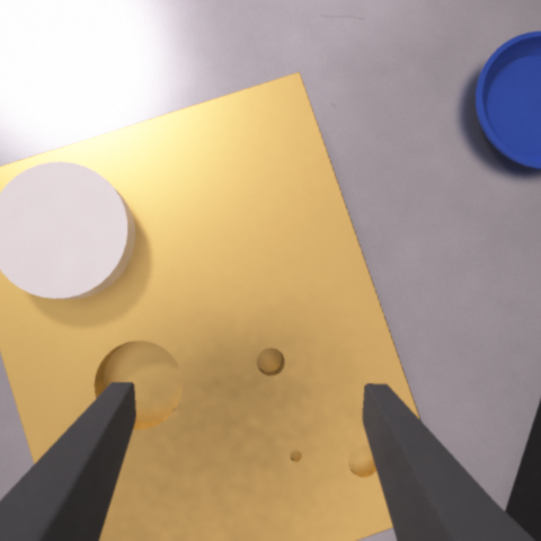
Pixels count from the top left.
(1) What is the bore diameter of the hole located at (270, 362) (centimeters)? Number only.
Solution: 1
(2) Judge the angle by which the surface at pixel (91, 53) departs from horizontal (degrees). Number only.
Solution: 0
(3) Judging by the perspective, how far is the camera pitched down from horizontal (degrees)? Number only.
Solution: 85
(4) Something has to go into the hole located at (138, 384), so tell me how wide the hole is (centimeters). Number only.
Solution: 3
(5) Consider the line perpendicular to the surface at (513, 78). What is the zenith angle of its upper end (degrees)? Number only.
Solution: 0
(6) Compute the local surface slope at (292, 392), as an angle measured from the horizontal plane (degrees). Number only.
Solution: 0
